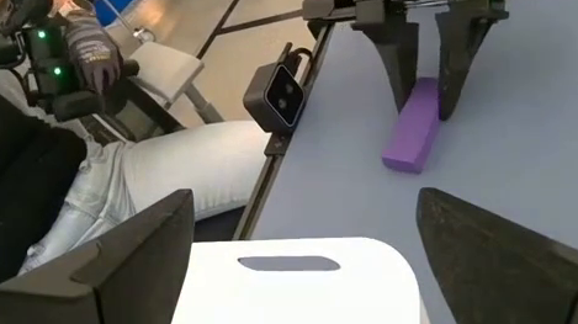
The physical width of the purple block located at (x=415, y=128) comes out to 0.027 meters.
